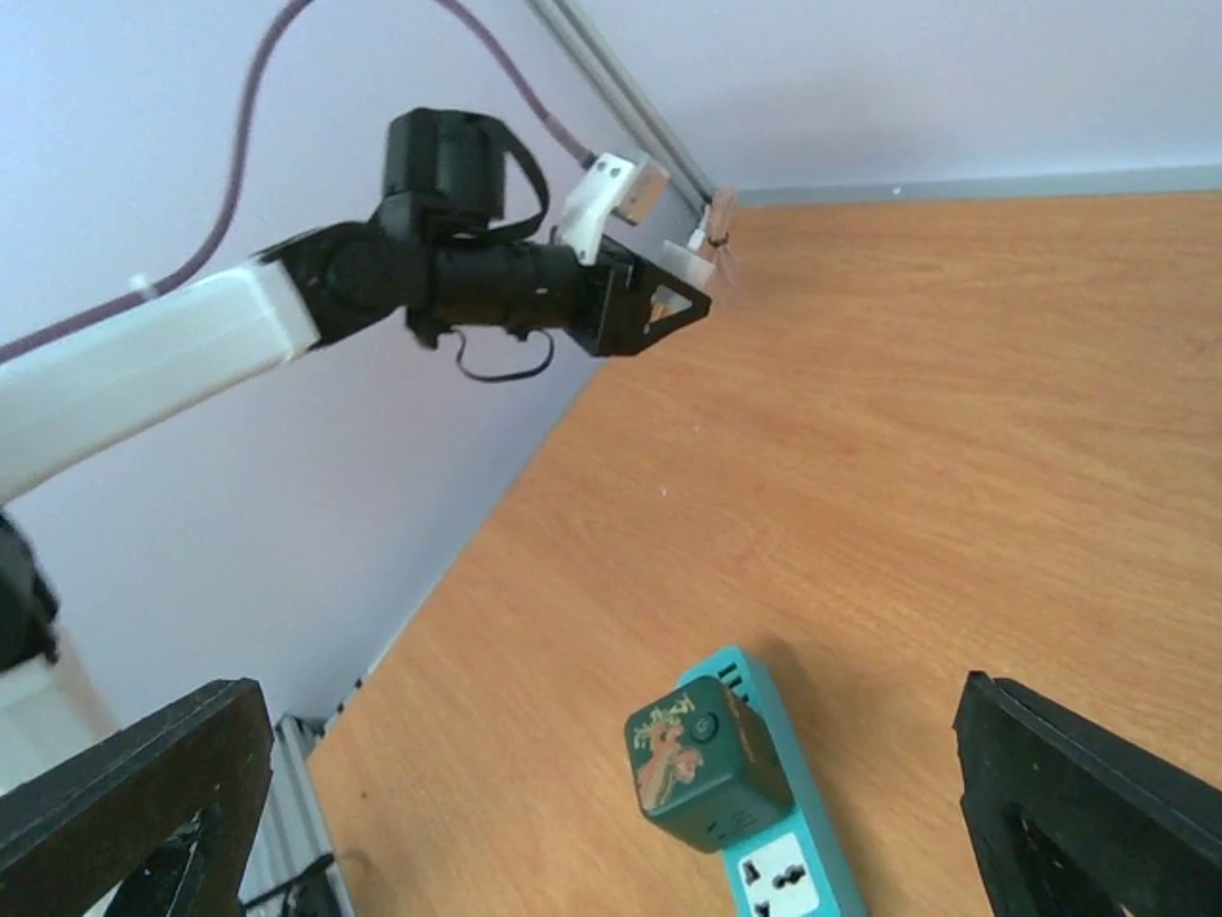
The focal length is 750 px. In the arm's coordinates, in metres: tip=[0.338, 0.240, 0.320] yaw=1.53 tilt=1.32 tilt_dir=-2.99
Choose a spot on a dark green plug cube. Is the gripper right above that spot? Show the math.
Dark green plug cube: at (707, 768)
Where the gripper would land: below the picture
Offset right in the picture ≈ -0.112 m
Offset up in the picture ≈ 0.100 m
Picture right, in the arm's axes = (cos(yaw), sin(yaw)) = (cos(1.53), sin(1.53)) = (0.041, 0.999)
Picture up, in the arm's axes = (-sin(yaw), cos(yaw)) = (-0.999, 0.041)
Move = offset right × picture right + offset up × picture up = -0.112 × (0.041, 0.999) + 0.100 × (-0.999, 0.041) = (-0.104, -0.108) m
Target = tip + move = (0.338, 0.240) + (-0.104, -0.108) = (0.234, 0.132) m
Length of the move = √((-0.104)² + (-0.108)²) = 0.150 m
Lined up (within 0.02 m)? 0.150 ≥ 0.02, so no
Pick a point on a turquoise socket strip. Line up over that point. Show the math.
Turquoise socket strip: at (728, 663)
Where the gripper would land: below the picture
Offset right in the picture ≈ -0.125 m
Offset up in the picture ≈ 0.184 m
Picture right, in the arm's axes = (cos(yaw), sin(yaw)) = (cos(1.53), sin(1.53)) = (0.041, 0.999)
Picture up, in the arm's axes = (-sin(yaw), cos(yaw)) = (-0.999, 0.041)
Move = offset right × picture right + offset up × picture up = -0.125 × (0.041, 0.999) + 0.184 × (-0.999, 0.041) = (-0.189, -0.117) m
Target = tip + move = (0.338, 0.240) + (-0.189, -0.117) = (0.149, 0.123) m
Length of the move = √((-0.189)² + (-0.117)²) = 0.222 m
Lined up before moving (within 0.02 m)? 0.222 ≥ 0.02, so no
